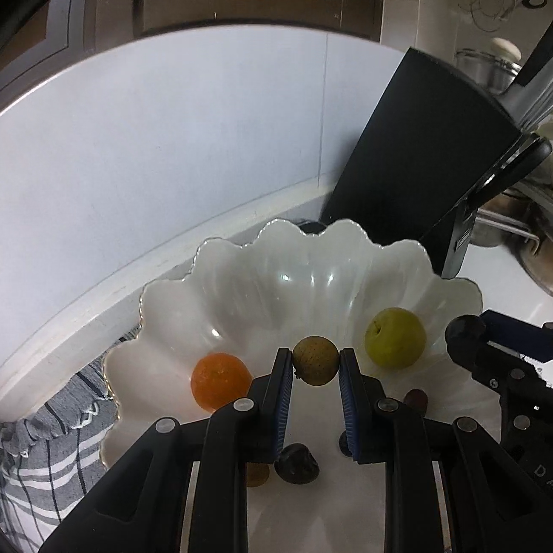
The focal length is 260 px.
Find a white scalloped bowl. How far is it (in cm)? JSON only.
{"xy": [276, 272], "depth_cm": 22.5}
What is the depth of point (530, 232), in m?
0.270
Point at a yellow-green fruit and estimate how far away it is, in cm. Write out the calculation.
Position in the image: (395, 343)
Edge pixels: (372, 361), (418, 316)
Apparent size = sqrt((418 - 372)^2 + (361 - 316)^2) = 64 px
Real size ≈ 4.8 cm
Depth = focal length * real size / apparent size = 260 * 4.8 / 64 = 19.5 cm
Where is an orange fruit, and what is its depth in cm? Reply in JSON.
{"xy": [220, 381], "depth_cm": 15.8}
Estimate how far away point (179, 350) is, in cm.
17.8
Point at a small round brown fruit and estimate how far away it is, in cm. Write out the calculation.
Position in the image: (316, 360)
Edge pixels: (316, 335), (316, 386)
Apparent size = 386 - 335 = 51 px
Real size ≈ 2.3 cm
Depth = focal length * real size / apparent size = 260 * 2.3 / 51 = 11.7 cm
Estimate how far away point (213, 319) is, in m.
0.201
